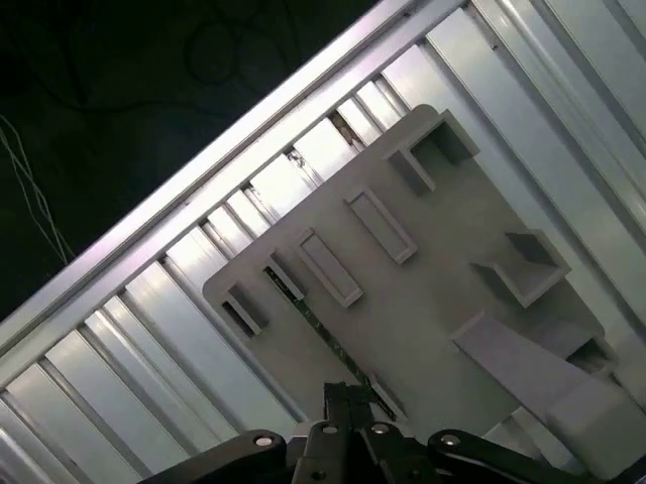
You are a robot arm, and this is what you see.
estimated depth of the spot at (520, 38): 0.28 meters.
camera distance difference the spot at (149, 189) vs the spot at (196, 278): 0.81 meters.
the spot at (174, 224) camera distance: 0.29 meters.
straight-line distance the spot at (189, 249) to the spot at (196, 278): 0.02 meters.
